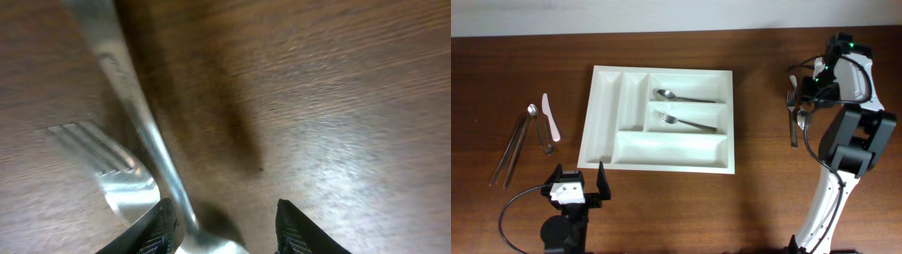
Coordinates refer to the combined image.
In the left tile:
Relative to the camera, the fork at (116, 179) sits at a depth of 4 inches.
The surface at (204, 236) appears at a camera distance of 5 inches.
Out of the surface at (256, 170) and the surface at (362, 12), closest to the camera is the surface at (362, 12).
